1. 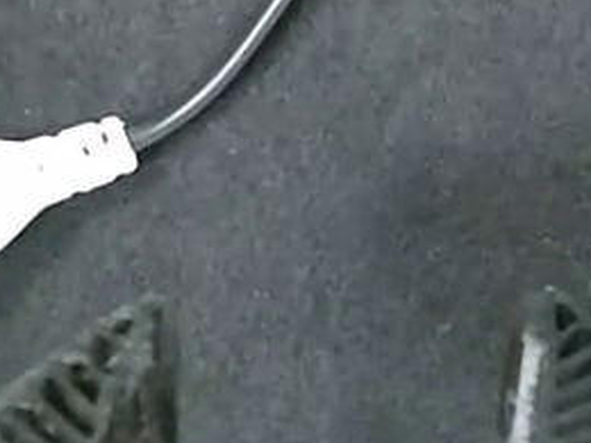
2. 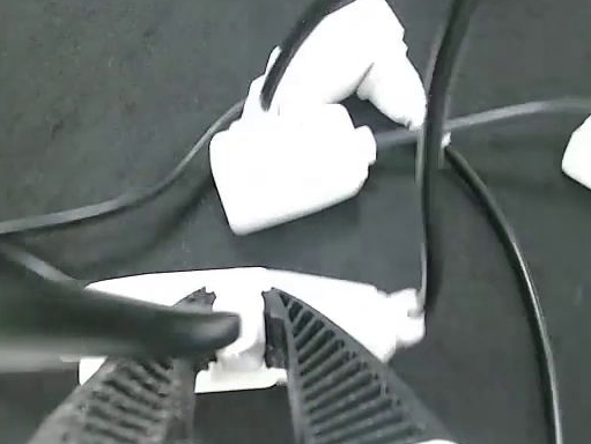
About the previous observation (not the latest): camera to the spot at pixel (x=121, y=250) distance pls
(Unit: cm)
16.3
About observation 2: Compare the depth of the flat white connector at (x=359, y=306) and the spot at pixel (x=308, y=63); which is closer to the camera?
flat white connector at (x=359, y=306)
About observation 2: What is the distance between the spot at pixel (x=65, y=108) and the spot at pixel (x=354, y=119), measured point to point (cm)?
10.6
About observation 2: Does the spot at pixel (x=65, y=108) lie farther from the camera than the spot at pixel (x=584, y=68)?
No.
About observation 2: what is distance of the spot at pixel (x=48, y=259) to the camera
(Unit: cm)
16.7
